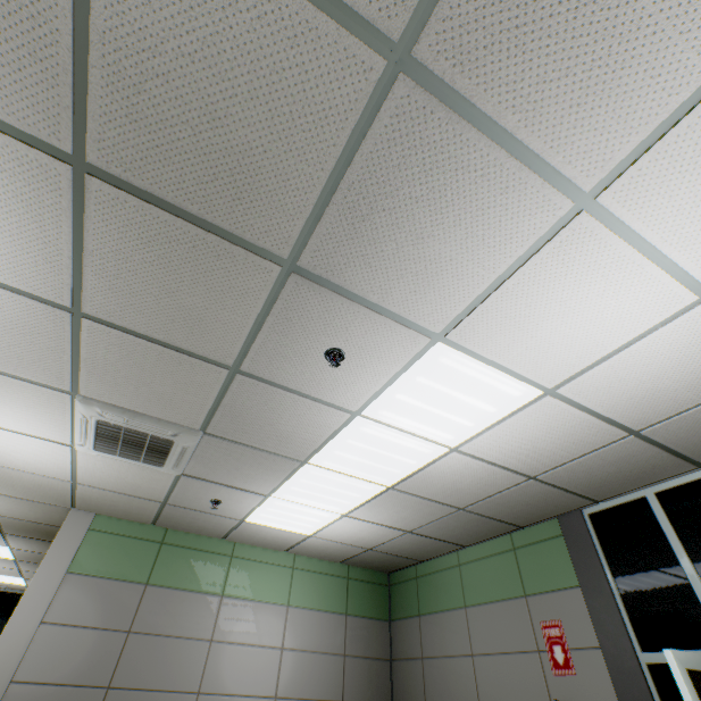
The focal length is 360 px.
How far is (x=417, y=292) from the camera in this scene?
202cm

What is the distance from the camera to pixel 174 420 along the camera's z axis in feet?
10.2

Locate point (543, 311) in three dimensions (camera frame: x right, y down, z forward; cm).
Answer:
(110, -22, 207)

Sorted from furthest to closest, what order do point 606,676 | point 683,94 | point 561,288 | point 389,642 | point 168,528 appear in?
point 389,642, point 168,528, point 606,676, point 561,288, point 683,94

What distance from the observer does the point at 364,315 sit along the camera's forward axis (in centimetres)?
215

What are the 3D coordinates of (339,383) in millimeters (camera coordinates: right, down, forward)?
(-82, 237, 2628)

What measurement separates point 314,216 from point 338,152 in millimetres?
311

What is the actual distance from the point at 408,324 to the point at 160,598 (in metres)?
5.08

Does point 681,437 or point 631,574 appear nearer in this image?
point 681,437

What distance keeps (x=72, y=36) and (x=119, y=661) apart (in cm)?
581

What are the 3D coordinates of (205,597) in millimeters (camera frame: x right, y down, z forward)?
(-1992, 3375, 4957)

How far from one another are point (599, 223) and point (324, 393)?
6.32ft

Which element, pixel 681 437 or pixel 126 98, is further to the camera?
pixel 681 437

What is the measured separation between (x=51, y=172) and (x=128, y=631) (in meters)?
5.21

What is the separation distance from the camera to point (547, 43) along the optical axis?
124cm

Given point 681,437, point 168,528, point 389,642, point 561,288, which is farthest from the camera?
point 389,642

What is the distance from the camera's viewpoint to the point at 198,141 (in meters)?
1.51

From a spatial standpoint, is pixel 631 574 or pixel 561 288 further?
pixel 631 574

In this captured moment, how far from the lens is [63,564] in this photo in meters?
4.42

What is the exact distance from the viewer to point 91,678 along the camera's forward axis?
4.02m

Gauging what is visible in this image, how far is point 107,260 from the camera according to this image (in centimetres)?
195

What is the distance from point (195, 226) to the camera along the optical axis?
179 centimetres

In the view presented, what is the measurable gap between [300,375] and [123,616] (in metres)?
4.35
